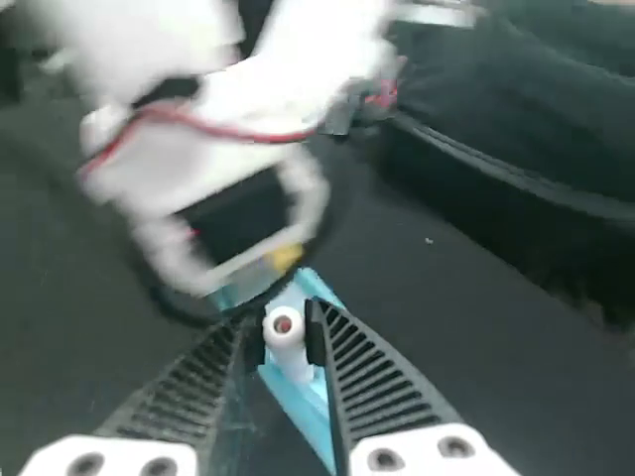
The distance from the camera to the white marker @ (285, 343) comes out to 4.9 inches.
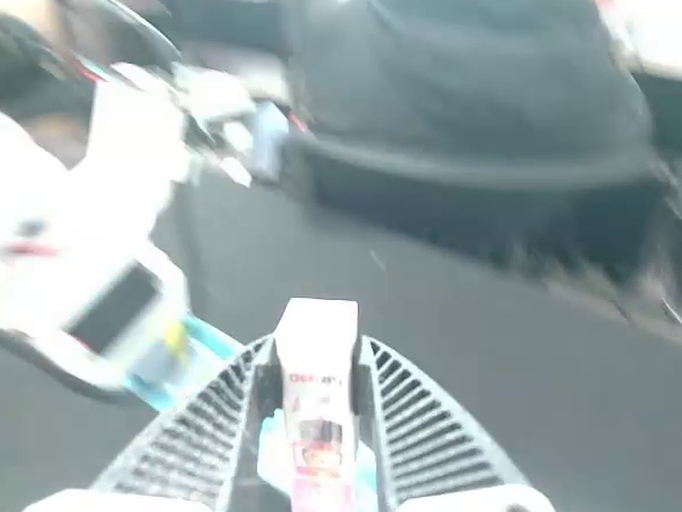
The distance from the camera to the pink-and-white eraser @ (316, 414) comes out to 5.1 inches.
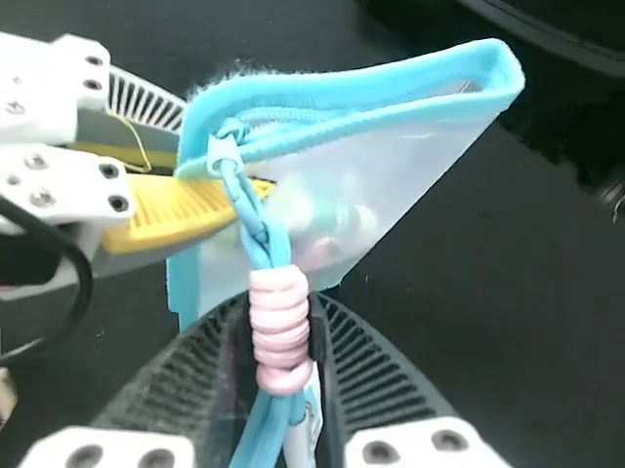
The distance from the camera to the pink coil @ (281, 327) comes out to 4.7 inches.
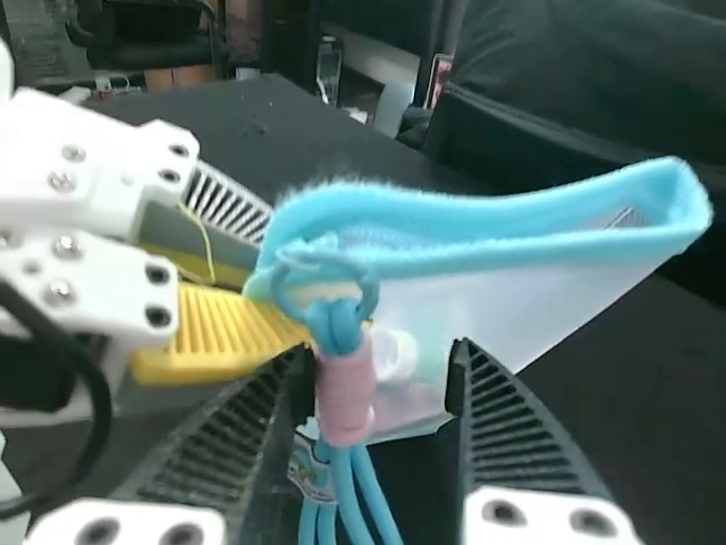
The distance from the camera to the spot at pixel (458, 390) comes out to 4.8 inches.
